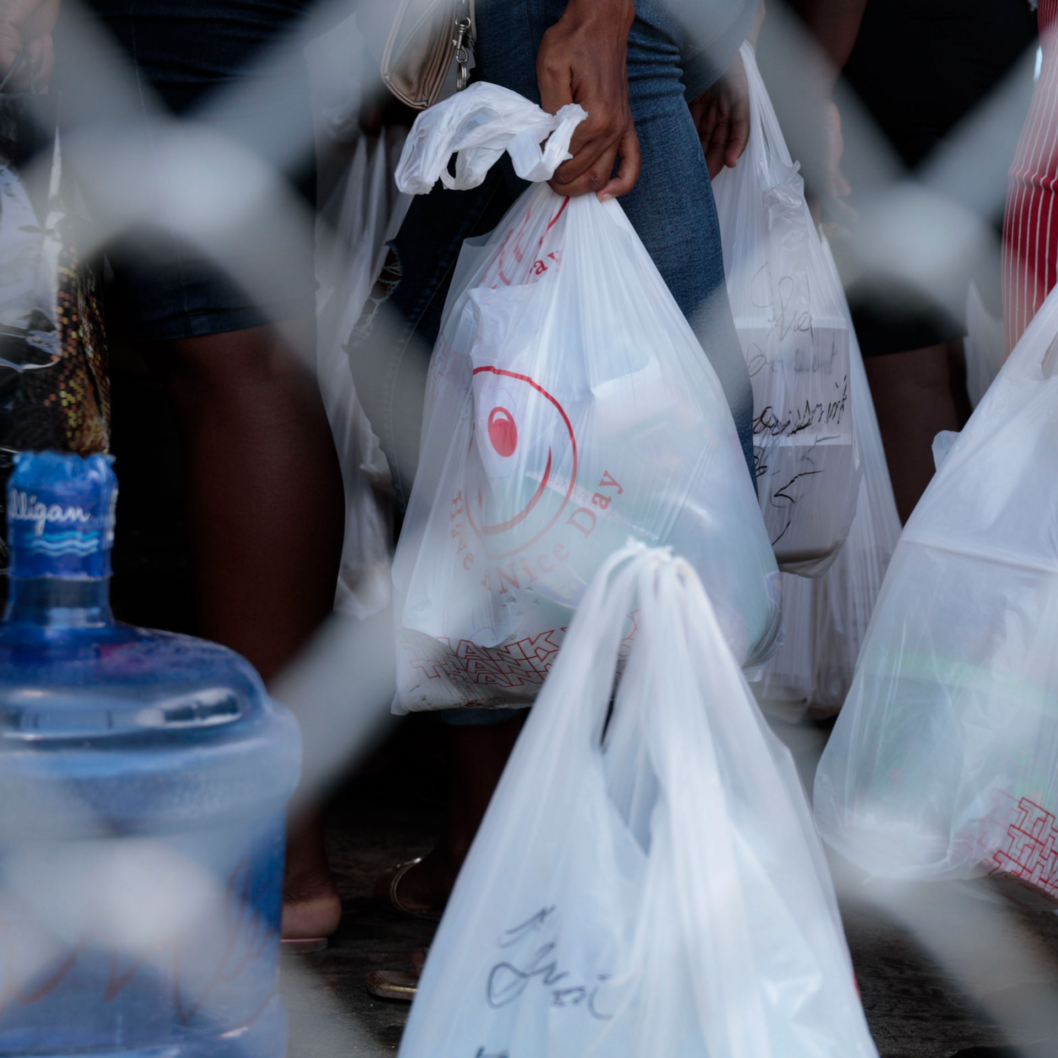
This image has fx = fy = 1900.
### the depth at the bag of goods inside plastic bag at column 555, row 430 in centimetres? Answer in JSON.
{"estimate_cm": 157}

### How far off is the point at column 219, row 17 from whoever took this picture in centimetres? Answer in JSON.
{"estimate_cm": 168}

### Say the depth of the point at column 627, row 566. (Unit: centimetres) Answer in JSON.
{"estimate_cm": 128}

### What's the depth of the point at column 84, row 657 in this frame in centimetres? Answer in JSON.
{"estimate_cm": 136}

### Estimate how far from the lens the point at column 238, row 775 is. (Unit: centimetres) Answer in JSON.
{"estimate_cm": 140}

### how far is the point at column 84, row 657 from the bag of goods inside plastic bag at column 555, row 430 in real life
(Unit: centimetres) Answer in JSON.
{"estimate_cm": 44}

